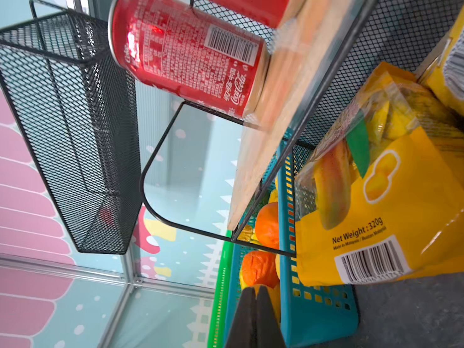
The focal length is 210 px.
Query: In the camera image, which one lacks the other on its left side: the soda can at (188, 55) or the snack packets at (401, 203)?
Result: the soda can
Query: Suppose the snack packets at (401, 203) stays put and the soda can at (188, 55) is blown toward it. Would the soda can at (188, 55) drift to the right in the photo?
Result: yes
